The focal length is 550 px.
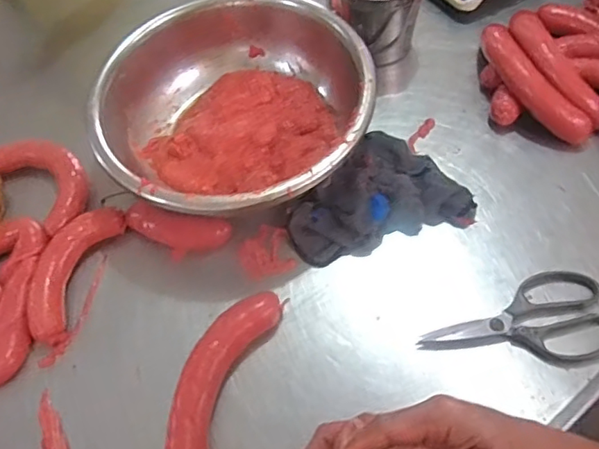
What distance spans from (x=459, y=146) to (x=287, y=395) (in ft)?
1.277

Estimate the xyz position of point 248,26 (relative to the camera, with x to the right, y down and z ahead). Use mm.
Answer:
(-74, -286, 767)

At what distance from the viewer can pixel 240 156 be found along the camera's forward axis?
710 millimetres

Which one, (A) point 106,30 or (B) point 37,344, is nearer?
(B) point 37,344

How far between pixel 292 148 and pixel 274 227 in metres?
0.107

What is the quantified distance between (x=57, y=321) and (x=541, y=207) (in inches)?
23.35

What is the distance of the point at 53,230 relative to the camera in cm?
69.0

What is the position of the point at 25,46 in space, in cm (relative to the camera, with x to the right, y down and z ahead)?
(-47.0, -30.7, 91.8)

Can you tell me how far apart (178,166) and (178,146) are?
0.107ft

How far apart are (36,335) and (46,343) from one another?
16 millimetres

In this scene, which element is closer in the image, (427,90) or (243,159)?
(243,159)

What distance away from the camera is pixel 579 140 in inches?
27.63

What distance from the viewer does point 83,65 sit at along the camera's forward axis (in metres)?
0.889

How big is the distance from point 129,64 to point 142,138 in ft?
0.334

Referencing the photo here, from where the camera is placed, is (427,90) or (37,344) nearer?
(37,344)

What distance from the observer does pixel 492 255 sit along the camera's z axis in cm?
66.0

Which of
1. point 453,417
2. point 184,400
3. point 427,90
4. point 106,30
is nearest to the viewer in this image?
point 453,417

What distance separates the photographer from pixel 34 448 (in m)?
0.595

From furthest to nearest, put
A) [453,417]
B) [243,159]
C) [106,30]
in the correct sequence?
[106,30] → [243,159] → [453,417]

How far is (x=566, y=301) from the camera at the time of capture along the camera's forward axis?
2.035 feet

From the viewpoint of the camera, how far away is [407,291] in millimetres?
648

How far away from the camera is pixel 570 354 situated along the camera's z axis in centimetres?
59.1

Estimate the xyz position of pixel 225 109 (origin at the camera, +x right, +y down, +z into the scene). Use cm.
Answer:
(-10.2, -16.0, 74.9)
